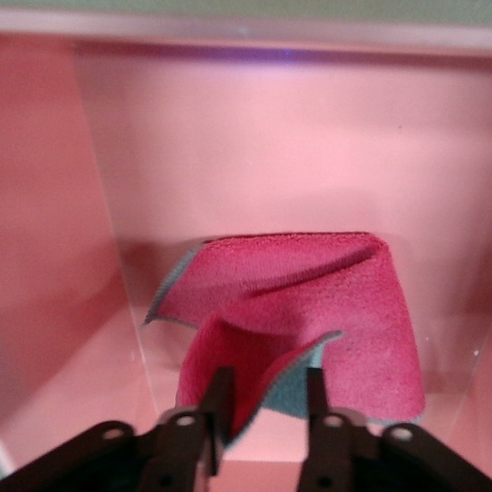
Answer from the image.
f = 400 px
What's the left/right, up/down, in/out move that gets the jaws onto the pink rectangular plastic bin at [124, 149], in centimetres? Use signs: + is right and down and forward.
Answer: [-7.0, -10.3, 3.2]
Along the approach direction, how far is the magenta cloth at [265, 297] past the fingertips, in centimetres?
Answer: 3.8
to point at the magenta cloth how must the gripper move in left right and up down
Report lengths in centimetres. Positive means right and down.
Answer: [-0.5, -3.1]
